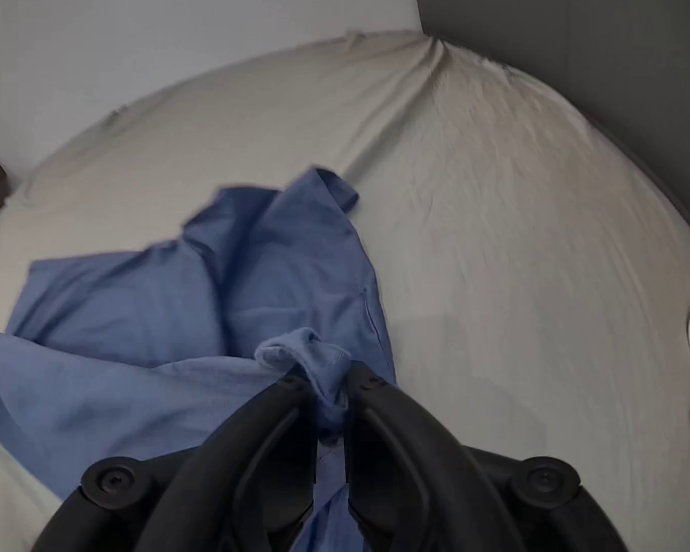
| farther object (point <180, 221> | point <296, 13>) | point <296, 13> |
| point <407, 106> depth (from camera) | 38.5 cm |
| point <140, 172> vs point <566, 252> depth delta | 20.8 cm |
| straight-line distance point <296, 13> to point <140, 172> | 79.6 cm |
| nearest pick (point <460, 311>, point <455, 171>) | point <460, 311> |
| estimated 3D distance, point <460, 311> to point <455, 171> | 16.6 cm |
